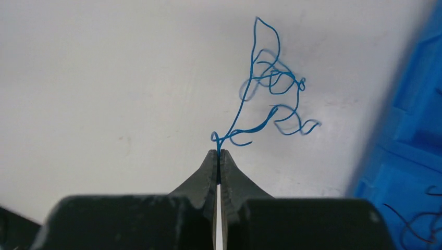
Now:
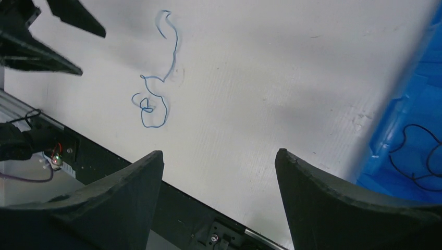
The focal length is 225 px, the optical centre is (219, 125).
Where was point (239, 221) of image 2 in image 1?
out of view
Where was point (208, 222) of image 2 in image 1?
out of view
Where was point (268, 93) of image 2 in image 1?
hidden
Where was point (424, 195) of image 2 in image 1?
out of view
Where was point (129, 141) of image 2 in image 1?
hidden
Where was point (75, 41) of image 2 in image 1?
out of view
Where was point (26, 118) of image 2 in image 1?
out of view
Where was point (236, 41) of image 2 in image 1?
[184, 108]
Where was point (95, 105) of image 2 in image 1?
[21, 177]
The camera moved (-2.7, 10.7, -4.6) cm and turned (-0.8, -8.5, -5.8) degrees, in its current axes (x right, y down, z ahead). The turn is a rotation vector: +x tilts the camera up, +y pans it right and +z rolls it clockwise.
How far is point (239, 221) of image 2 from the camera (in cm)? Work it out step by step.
In image 1: out of view, so can't triangulate
Depth by eye ≈ 42.4 cm
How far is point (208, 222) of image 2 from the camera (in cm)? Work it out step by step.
In image 1: out of view, so can't triangulate
Depth by eye ≈ 45.4 cm
